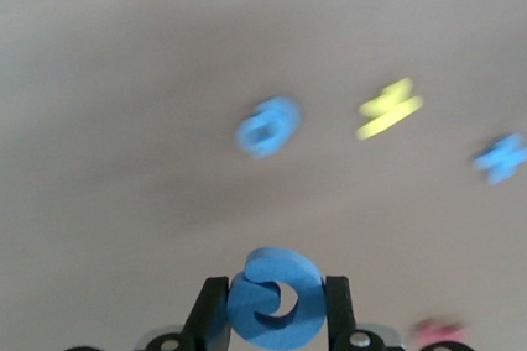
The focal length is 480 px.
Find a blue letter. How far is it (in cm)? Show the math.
Pixel: (276, 299)
Opposite edges: (263, 347), (294, 252)
Apparent size = √((294 - 263)² + (347 - 252)²) = 100 px
Actual size ≈ 3.4 cm
Distance = focal length · actual size / apparent size = 480 · 3.4 / 100 = 16.3 cm
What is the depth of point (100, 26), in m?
0.270
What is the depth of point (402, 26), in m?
0.280
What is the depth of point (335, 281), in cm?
15.2
